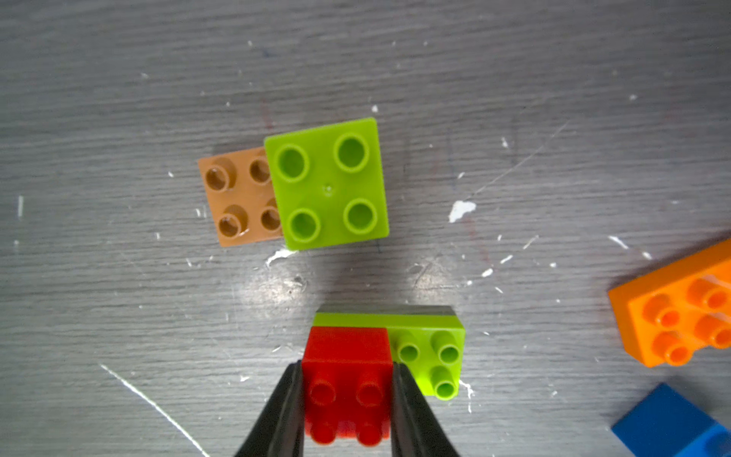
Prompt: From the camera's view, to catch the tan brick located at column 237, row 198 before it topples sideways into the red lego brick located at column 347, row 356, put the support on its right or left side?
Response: right

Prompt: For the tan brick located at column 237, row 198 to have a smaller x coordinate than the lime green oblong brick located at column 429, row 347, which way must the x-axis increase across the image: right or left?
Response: right

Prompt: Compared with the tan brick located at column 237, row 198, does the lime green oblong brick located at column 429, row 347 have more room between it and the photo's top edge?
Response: yes

